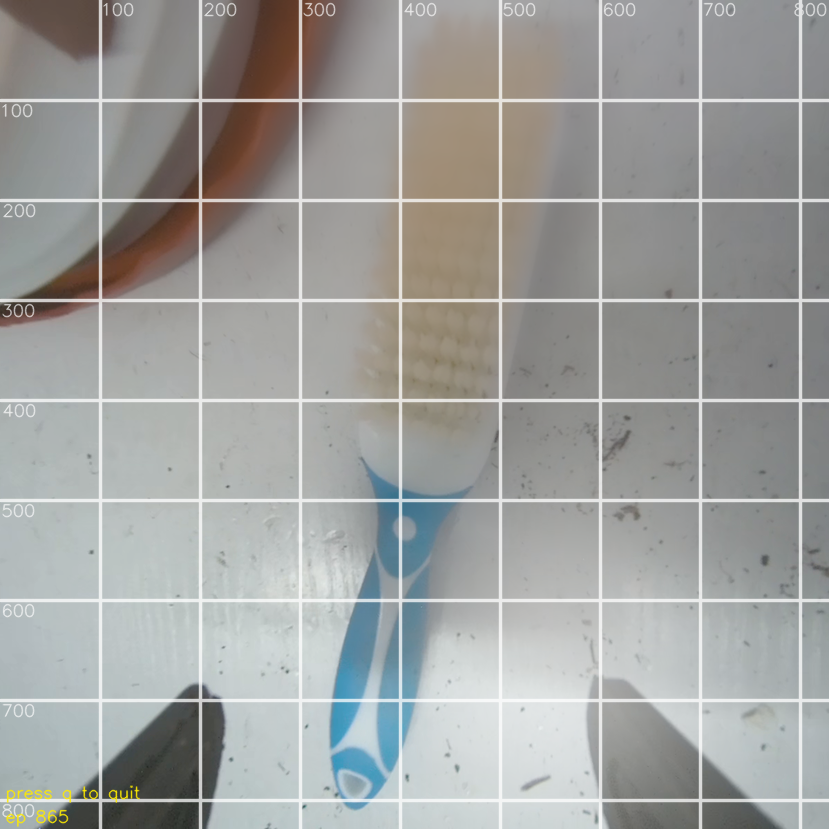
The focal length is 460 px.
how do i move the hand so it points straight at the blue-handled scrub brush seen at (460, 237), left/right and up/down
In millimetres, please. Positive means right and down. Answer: (+15, -77)
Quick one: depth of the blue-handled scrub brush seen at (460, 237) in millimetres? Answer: 107
